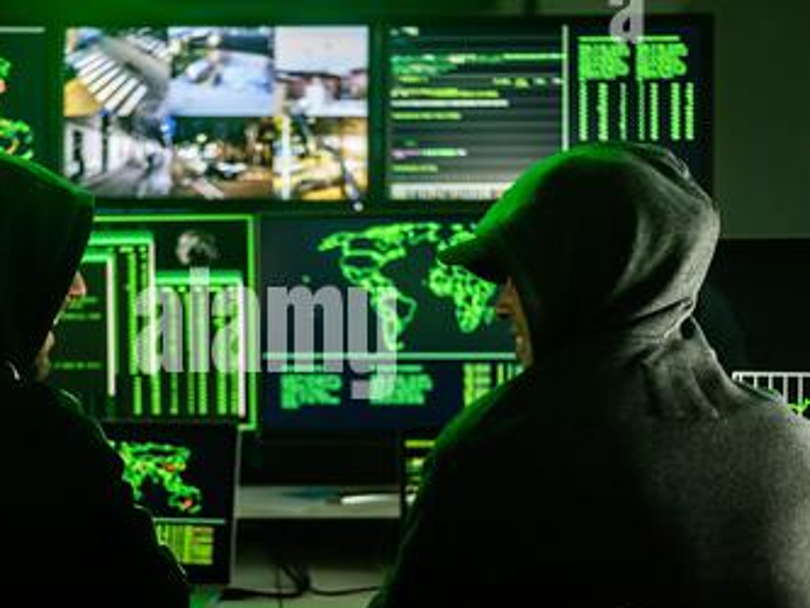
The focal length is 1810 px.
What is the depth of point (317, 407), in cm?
322.6
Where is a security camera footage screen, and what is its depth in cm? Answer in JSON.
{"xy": [217, 113], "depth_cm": 339.4}
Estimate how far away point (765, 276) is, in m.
3.011
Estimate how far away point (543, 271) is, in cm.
243.9
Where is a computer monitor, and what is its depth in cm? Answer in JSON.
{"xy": [538, 98], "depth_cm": 340.3}
